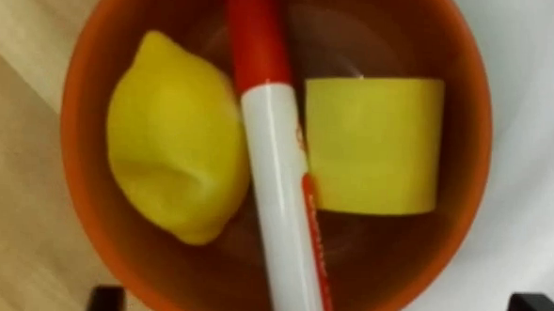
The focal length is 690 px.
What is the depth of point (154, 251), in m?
0.226
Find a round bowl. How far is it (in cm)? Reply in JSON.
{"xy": [388, 275], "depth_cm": 21.1}
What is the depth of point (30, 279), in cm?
29.4
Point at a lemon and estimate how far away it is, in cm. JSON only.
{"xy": [176, 139], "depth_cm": 19.8}
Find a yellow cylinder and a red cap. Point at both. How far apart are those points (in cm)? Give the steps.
Yellow cylinder: at (375, 146), depth ≈ 18.5 cm
Red cap: at (261, 35), depth ≈ 19.9 cm
Difference across the image ≈ 4.5 cm
Depth difference = 19.9 − 18.5 = 1.4 cm
Distance = √(difference across the image² + depth difference²) = √(4.5² + 1.4²) = 4.7 cm
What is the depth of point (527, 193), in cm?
22.6
